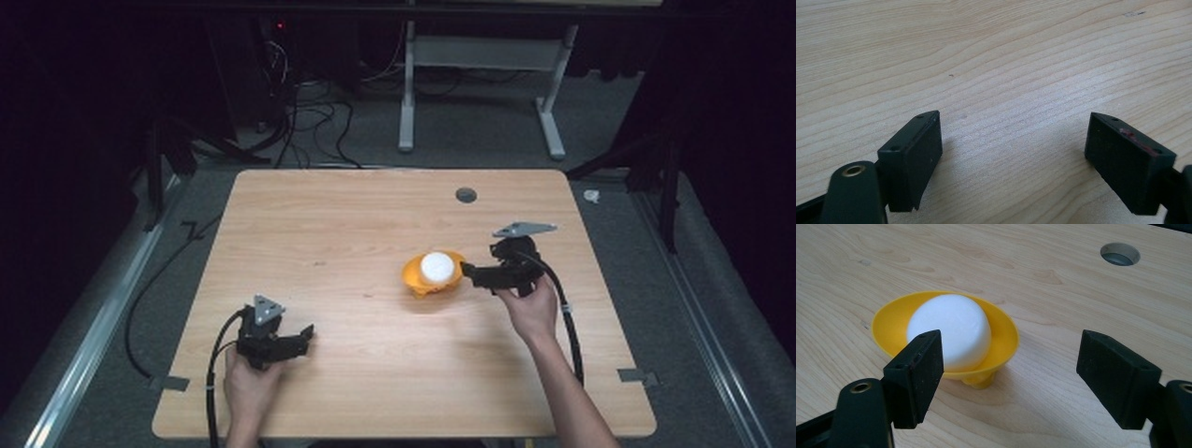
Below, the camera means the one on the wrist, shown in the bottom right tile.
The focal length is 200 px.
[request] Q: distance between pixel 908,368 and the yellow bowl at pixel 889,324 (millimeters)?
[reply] 133 mm
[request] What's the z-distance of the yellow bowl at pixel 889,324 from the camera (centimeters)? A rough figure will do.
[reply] 18 cm
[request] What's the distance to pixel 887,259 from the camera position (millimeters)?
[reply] 308 mm
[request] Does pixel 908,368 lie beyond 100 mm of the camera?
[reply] no
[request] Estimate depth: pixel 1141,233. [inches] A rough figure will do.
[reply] 12 in
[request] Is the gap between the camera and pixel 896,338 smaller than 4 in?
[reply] no
